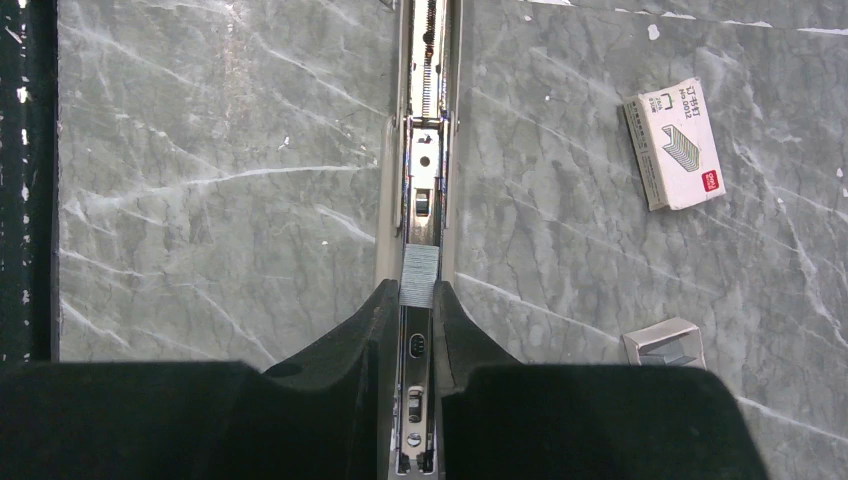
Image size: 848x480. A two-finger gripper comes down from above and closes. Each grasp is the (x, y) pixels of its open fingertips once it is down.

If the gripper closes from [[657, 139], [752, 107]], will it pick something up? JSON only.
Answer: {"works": false, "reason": "finger_hits_object"}

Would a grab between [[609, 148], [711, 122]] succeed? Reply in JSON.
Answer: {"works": true}

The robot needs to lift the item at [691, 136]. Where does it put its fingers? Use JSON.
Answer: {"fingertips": [[611, 170], [716, 133]]}

